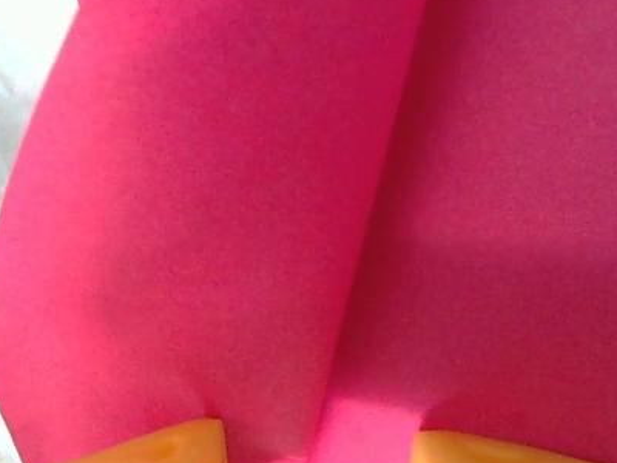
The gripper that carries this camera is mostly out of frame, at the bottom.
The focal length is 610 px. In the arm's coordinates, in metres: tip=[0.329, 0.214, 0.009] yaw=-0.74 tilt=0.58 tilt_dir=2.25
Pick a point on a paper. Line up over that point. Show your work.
Paper: pixel (579, 280)
Going straight down, the gripper lands at: (337, 440)
Gap right in the picture ≈ 0.031 m
Gap up in the picture ≈ 0.035 m
Picture right, in the arm's axes = (cos(yaw), sin(yaw)) = (cos(-0.74), sin(-0.74)) = (0.738, -0.674)
Picture up, in the arm's axes = (-sin(yaw), cos(yaw)) = (0.674, 0.738)
Move = gap right * picture right + gap up * picture up = 0.031 * (0.738, -0.674) + 0.035 * (0.674, 0.738) = (0.046, 0.005) m
Target = tip + move = (0.329, 0.214) + (0.046, 0.005) = (0.375, 0.219) m
Length of the move = sqrt(0.046^2 + 0.005^2) = 0.046 m
Lined up already (within 0.02 m)? 0.046 >= 0.02, so no
